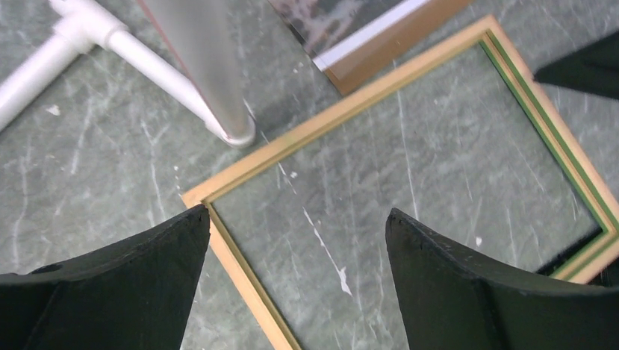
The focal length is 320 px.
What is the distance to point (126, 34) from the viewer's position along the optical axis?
0.33m

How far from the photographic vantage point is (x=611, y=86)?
0.25 metres

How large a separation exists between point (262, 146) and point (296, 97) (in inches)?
2.99

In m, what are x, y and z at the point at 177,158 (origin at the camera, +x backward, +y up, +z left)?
(-0.349, 0.018, 0.143)

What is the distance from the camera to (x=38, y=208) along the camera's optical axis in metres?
0.32

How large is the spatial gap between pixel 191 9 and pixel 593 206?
513 millimetres

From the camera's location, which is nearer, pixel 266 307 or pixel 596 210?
pixel 266 307

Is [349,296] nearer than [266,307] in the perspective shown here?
No

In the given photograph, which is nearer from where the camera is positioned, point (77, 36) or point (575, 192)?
point (77, 36)

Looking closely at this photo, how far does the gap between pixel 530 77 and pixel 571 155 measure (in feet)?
0.37

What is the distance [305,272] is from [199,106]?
212 mm

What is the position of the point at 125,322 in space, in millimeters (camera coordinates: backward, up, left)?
(-82, -38, 47)

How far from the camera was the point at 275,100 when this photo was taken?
37.2 centimetres

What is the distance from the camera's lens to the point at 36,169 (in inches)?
12.83

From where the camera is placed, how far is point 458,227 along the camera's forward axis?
396 mm

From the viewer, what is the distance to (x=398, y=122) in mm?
394

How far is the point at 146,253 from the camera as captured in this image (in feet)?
0.30

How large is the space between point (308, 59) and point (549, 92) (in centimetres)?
33.4

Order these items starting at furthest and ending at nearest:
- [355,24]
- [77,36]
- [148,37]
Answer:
[355,24] → [148,37] → [77,36]

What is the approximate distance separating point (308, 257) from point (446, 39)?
32.6 centimetres

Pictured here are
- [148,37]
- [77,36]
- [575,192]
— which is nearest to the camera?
[77,36]

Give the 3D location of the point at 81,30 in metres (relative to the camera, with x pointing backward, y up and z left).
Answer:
(-0.315, 0.143, 0.225)

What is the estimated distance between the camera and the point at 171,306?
0.11 meters
